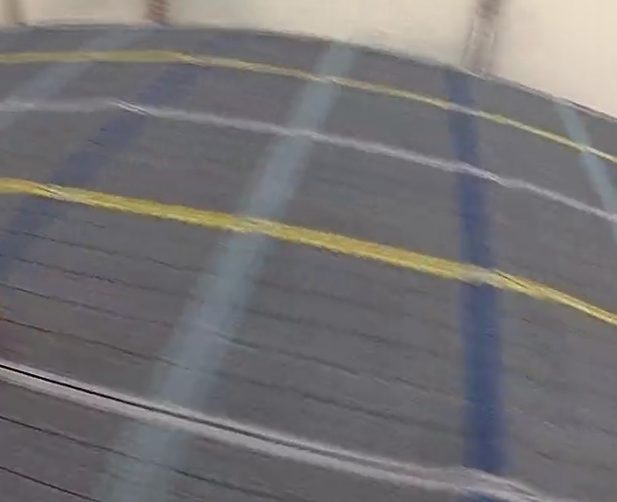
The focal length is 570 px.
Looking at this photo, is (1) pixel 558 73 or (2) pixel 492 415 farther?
(1) pixel 558 73

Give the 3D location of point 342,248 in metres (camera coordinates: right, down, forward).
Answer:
(0.015, -0.001, 0.252)

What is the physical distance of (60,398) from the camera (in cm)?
17.0

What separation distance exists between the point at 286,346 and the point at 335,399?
2.8cm

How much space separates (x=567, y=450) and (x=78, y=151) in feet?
0.938

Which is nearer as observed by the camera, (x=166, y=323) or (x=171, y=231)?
(x=166, y=323)

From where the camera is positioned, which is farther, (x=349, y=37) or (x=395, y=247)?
(x=349, y=37)

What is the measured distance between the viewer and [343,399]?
18.4 cm

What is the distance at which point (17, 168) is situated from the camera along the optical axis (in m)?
0.289

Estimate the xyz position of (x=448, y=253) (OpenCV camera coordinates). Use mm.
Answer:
(65, -1, 261)

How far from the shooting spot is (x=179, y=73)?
16.36 inches

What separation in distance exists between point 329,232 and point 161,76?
22.7 cm

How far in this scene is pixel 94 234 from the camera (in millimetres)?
243

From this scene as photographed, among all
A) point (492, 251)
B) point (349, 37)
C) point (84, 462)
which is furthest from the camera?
point (349, 37)

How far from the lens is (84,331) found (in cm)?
19.6

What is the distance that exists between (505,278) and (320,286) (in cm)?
8.9

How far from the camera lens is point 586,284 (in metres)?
0.260

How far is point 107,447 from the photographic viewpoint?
0.158m

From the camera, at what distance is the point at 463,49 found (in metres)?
0.793

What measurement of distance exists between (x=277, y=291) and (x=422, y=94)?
26.9cm

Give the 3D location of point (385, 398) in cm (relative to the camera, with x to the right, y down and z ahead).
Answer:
(2.6, 4.9, 18.7)

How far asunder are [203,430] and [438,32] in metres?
0.765

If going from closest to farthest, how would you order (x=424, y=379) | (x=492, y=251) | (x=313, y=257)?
(x=424, y=379) → (x=313, y=257) → (x=492, y=251)
